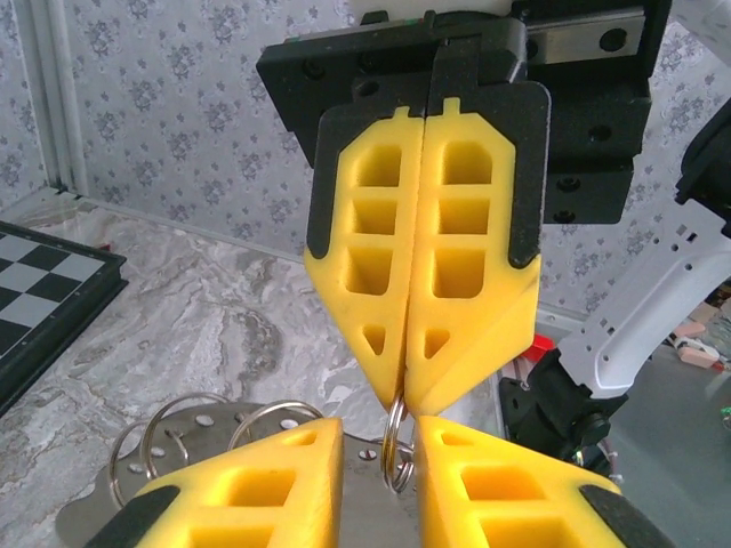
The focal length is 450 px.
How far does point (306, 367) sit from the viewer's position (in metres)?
0.555

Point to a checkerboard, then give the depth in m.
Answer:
(46, 280), 0.501 m

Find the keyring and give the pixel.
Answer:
[395,448]

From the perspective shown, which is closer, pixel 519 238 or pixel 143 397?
pixel 519 238

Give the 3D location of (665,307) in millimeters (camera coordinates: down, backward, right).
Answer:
(28, -383, 254)

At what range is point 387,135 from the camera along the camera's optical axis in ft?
0.336

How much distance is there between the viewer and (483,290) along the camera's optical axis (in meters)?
0.089

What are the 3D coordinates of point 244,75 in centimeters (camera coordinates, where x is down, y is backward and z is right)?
(-28.5, -63.9, -18.1)

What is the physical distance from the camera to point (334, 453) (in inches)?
2.98

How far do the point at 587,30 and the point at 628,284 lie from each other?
1.170ft

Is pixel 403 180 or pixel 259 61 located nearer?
pixel 403 180

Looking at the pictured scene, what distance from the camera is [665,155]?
636 millimetres

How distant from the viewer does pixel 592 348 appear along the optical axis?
0.429m

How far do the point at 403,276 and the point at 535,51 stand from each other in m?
0.070

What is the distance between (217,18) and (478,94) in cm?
63.1

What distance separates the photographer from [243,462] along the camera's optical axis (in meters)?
0.072

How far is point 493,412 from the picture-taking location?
575 mm

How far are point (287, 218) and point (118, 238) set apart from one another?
0.258 m

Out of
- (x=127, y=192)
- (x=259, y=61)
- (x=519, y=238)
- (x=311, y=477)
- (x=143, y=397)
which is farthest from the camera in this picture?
(x=127, y=192)
